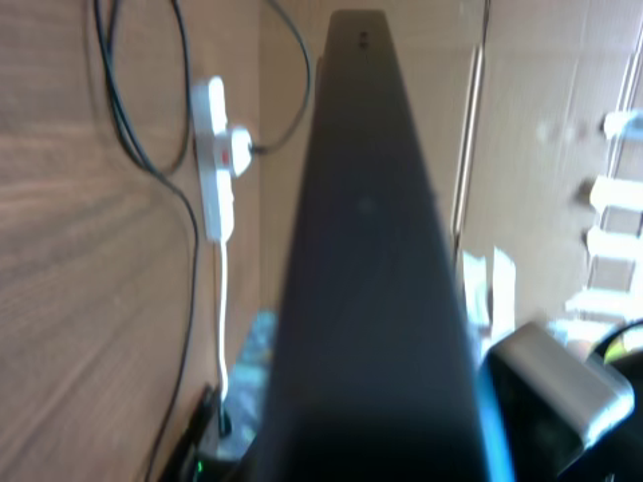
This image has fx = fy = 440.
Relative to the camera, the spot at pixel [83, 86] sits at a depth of 11.7 inches.
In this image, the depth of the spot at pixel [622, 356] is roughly 8.7 inches.
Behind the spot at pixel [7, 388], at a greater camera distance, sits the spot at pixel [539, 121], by 25.4 inches.
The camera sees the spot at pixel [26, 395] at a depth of 10.1 inches.
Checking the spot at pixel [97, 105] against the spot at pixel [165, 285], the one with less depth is the spot at pixel [97, 105].
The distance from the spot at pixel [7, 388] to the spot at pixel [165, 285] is 8.6 inches.
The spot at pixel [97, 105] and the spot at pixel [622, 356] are 14.5 inches apart.
